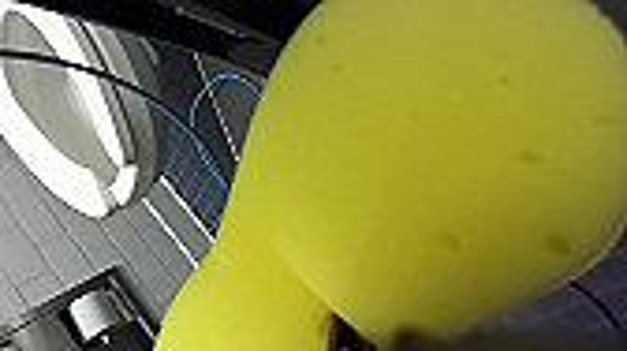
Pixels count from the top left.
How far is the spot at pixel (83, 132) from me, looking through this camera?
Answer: 64.7 cm from the camera.
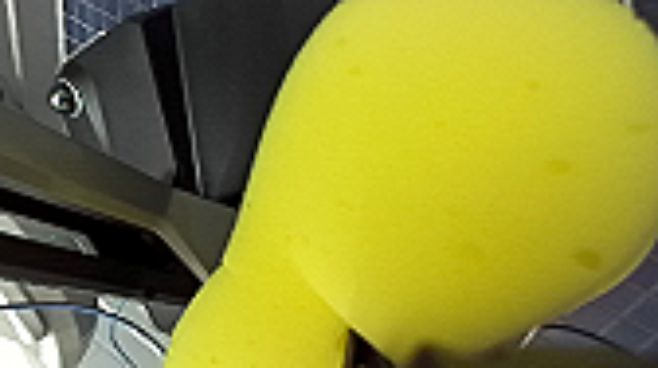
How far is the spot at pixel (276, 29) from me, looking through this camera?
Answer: 34.1 cm from the camera.
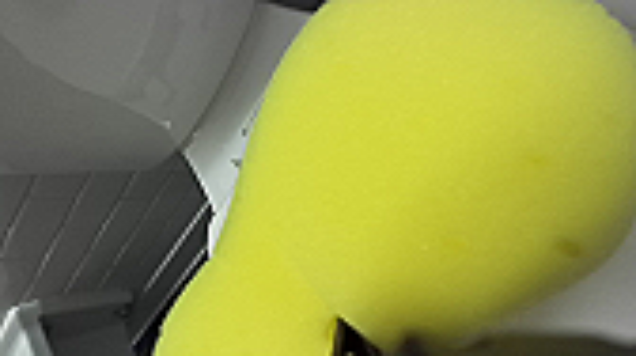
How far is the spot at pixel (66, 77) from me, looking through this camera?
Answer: 29.0 cm from the camera.
